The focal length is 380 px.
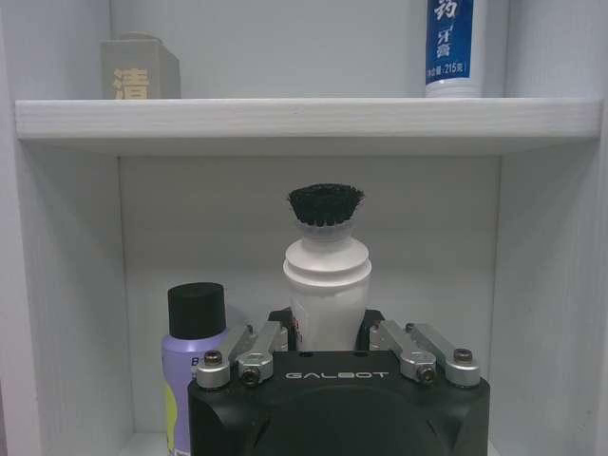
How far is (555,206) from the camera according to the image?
0.195m

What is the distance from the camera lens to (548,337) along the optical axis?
20.1cm

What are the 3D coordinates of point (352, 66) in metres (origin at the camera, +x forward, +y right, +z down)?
(0.251, 0.032, -0.114)

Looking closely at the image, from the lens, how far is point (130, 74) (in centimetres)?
19.6

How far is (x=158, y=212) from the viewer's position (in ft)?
0.873

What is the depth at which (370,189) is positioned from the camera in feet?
0.862

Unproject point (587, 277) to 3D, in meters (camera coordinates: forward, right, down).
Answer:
(0.171, 0.130, 0.020)

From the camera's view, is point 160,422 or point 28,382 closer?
point 28,382

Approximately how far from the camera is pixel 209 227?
268 mm

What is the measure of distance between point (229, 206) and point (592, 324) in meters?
0.217

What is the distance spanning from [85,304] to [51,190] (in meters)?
0.071

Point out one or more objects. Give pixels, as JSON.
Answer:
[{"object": "purple bottle", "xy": [191, 365]}, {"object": "white brush-capped bottle", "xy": [326, 275]}]

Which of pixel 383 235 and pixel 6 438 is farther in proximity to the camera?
pixel 383 235

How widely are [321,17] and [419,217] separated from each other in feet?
0.496

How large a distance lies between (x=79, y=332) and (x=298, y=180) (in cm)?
16.5

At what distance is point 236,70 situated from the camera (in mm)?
253

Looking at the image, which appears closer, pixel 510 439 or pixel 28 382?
pixel 28 382

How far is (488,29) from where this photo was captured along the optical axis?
240 mm
